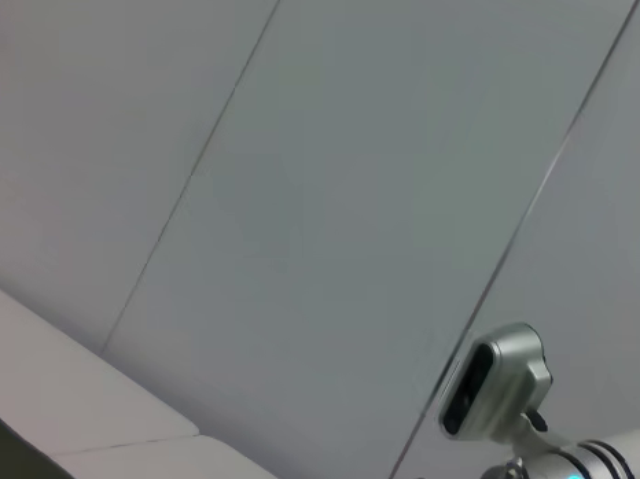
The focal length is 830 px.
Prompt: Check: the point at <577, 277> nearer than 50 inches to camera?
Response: yes

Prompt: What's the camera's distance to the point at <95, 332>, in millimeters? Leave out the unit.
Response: 1011

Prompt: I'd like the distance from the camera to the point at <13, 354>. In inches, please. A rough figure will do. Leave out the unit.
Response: 34

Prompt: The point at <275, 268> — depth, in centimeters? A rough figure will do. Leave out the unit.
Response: 94

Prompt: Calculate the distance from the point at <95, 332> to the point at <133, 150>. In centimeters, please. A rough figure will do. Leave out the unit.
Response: 23

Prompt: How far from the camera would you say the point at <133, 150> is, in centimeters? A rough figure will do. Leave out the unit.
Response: 103

